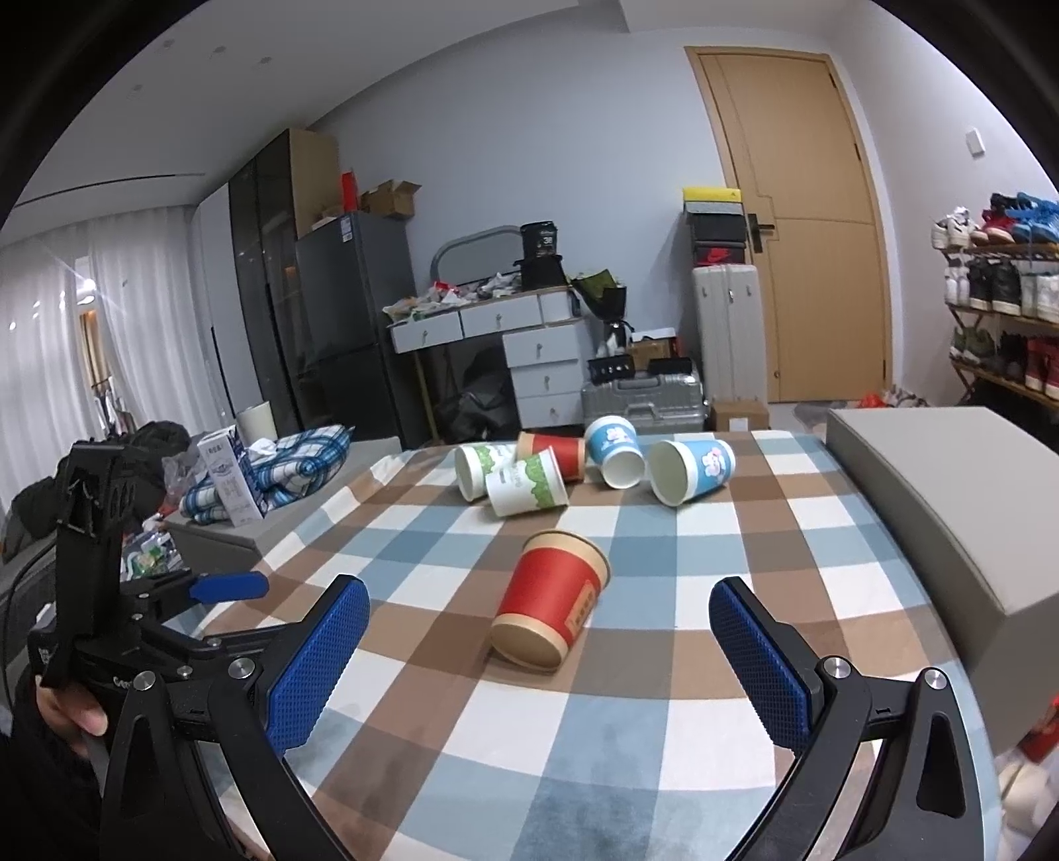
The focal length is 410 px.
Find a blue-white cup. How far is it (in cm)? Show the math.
Pixel: (693, 467)
Opposite edges: (690, 440), (693, 498)
Size in pixels = sqrt((693 - 690)^2 + (498 - 440)^2) = 58 px
Actual size: about 5.9 cm
Distance = focal length * actual size / size in pixels = 410 * 5.9 / 58 = 41.7 cm
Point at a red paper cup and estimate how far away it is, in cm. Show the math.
Pixel: (560, 575)
Opposite edges: (509, 583), (587, 616)
Size in pixels = sqrt((587 - 509)^2 + (616 - 583)^2) = 85 px
Actual size: about 5.6 cm
Distance = focal length * actual size / size in pixels = 410 * 5.6 / 85 = 27.0 cm
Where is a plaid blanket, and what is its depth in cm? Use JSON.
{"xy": [306, 461], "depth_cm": 48.1}
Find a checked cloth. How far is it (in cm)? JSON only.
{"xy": [439, 752], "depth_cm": 19.3}
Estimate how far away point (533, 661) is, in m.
0.242
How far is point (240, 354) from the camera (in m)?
2.366
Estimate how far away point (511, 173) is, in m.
1.841
